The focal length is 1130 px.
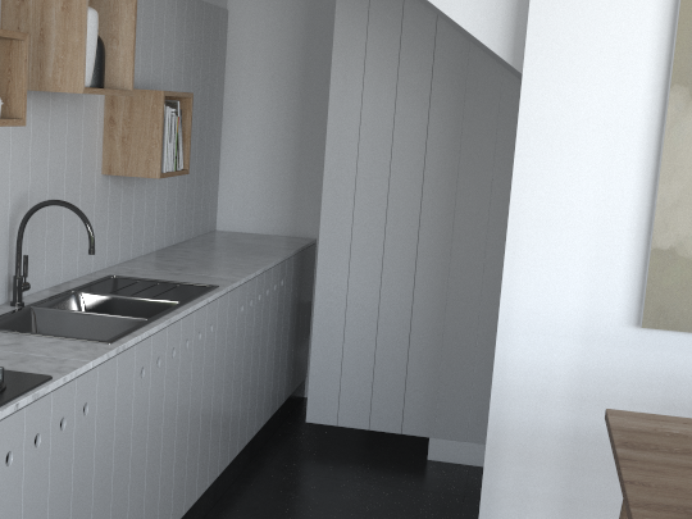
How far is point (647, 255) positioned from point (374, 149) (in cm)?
165

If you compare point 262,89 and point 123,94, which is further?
point 262,89

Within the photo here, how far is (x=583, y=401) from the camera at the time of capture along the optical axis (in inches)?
156

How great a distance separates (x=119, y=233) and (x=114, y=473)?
1.69 m

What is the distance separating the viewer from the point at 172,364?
371cm

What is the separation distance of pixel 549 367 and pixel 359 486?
1251mm

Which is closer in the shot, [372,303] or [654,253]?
[654,253]

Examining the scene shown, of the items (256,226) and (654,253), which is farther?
(256,226)

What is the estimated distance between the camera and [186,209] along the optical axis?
5.66 meters

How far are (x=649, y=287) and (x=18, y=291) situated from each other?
6.83 ft

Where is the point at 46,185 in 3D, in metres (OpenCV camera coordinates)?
(-1.06, -0.26, 3.95)

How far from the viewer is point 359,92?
5175 millimetres

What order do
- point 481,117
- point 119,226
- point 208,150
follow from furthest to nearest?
point 208,150 → point 481,117 → point 119,226

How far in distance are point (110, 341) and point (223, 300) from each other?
1.10 m

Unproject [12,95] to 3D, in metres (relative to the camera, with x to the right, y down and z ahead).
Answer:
(-0.95, -0.47, 3.17)

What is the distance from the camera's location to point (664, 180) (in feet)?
12.4

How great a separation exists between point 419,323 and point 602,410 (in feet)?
4.66

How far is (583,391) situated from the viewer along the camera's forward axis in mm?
3966

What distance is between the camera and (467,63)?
5.08 meters

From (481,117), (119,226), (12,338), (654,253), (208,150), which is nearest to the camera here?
(12,338)

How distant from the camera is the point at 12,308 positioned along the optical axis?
3627mm

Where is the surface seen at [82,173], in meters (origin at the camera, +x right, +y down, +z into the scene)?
(-1.01, -0.33, 4.27)

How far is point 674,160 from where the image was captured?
3.77 m
